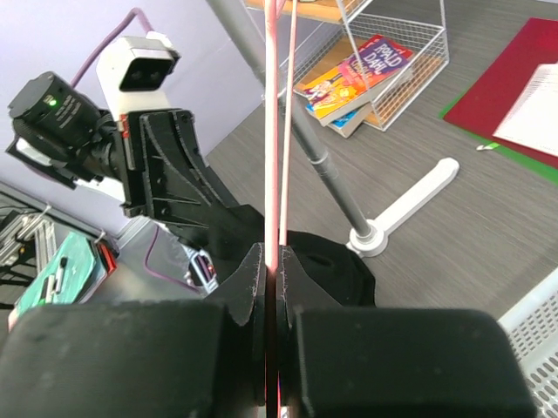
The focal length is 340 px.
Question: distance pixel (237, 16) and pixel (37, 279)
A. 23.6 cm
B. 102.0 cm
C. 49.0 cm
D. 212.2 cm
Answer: B

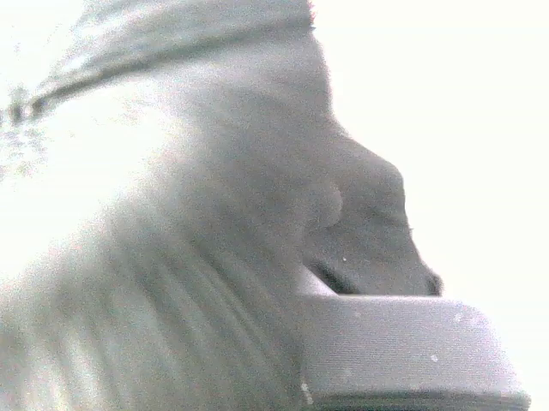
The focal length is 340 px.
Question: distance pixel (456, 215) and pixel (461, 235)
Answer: 1.8 cm

